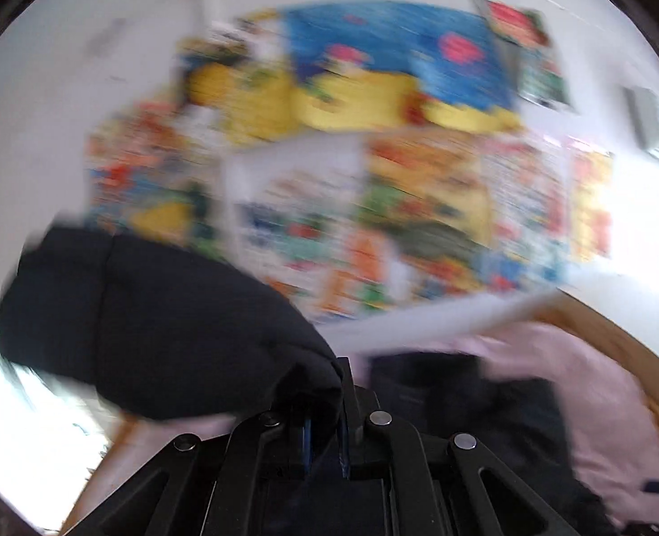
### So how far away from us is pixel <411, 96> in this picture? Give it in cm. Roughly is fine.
47 cm.

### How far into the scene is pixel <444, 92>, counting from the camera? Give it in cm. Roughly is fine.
46 cm.

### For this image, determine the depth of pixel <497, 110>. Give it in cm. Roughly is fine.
47 cm.

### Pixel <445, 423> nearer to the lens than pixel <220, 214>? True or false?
True.

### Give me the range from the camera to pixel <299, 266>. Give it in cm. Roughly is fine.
57 cm.

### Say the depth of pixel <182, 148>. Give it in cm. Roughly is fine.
49 cm.

